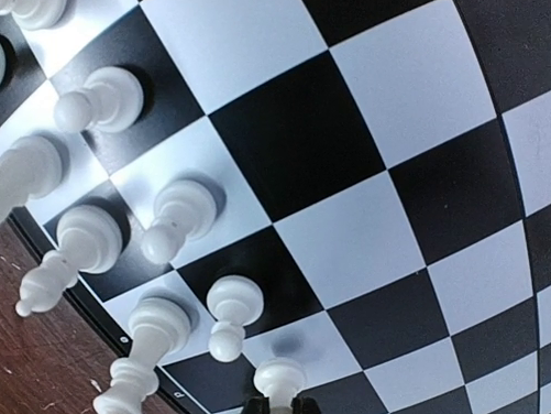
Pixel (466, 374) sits one hundred seventeen millimetres from the camera.
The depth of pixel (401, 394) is one hundred twenty-one millimetres.
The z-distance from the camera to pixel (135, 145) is eighty-seven millimetres.
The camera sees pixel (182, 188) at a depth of eighty-seven millimetres.
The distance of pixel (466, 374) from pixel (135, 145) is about one hundred thirty-four millimetres.
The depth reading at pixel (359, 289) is one hundred one millimetres.
